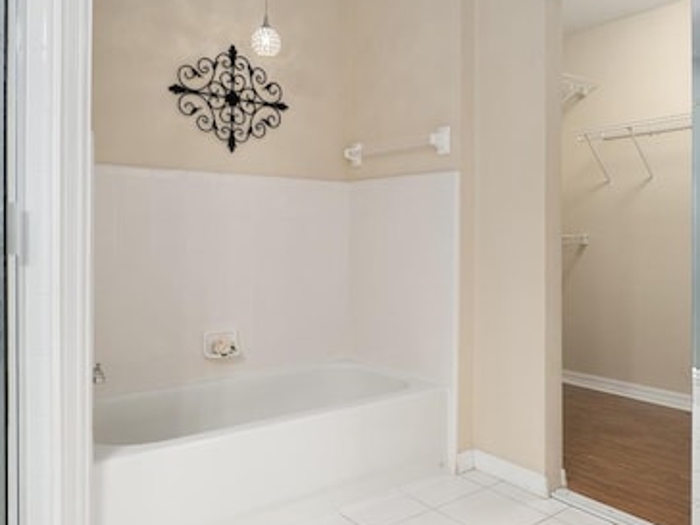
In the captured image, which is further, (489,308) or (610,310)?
(610,310)

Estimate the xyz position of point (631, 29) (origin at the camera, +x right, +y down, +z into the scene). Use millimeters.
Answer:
(1753, -1451, 3477)

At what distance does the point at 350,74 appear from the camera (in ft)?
9.98

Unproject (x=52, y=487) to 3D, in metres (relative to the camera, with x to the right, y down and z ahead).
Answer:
(-0.77, 0.58, 1.53)

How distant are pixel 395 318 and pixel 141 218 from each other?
1.24 m

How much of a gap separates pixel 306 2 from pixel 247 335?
1700mm

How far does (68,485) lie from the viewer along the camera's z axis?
1.52m

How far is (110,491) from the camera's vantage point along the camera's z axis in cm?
169

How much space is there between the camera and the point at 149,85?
244cm

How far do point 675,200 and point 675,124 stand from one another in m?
0.45

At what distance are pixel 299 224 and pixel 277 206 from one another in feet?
0.47

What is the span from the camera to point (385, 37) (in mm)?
2818

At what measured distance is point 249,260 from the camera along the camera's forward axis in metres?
2.76

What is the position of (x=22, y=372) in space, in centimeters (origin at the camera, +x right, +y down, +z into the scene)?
(-86, 28, 153)

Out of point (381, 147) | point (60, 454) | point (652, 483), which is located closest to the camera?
point (60, 454)

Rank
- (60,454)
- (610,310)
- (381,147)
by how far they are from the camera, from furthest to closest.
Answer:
(610,310), (381,147), (60,454)

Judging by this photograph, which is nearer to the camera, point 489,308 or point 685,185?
point 489,308

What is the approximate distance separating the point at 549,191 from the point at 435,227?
527 millimetres

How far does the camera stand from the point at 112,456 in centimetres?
172

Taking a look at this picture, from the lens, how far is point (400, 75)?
274cm

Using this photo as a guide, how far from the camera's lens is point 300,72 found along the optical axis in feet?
9.45

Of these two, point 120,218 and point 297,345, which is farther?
point 297,345

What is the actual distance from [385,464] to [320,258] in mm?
1096
